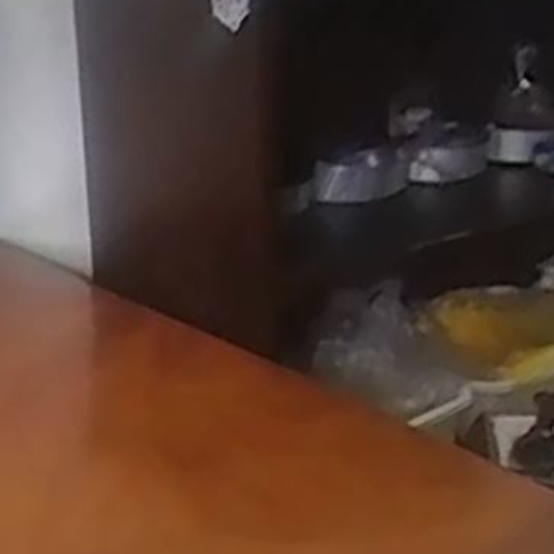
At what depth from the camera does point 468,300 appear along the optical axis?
1490 mm

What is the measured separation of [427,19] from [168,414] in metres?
0.696

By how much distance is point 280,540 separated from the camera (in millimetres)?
544

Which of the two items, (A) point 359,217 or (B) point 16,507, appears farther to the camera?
(A) point 359,217

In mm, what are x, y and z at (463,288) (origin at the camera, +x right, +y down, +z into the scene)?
(246, 17, 1497)

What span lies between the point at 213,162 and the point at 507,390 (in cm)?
48.6

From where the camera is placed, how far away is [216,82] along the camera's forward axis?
926mm

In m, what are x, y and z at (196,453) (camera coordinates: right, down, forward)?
(-0.047, 0.103, 0.639)

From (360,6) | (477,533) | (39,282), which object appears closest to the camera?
(477,533)

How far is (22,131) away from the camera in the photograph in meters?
1.083

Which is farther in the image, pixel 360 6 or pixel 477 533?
pixel 360 6

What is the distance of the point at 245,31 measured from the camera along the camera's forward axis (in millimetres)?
893

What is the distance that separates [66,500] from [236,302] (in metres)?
0.367

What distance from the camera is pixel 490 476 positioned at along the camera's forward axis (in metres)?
0.620

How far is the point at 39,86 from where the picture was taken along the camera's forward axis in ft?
3.530

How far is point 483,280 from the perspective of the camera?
4.856ft

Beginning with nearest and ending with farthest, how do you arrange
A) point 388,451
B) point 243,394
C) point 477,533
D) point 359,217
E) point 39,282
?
point 477,533 < point 388,451 < point 243,394 < point 39,282 < point 359,217

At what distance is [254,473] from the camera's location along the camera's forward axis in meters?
0.614

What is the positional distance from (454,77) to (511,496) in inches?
33.39

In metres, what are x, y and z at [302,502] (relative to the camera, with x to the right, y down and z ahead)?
(0.014, 0.119, 0.579)

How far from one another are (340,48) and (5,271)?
0.496 metres

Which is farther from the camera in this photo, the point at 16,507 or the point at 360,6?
the point at 360,6

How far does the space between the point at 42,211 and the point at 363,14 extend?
1.336 feet
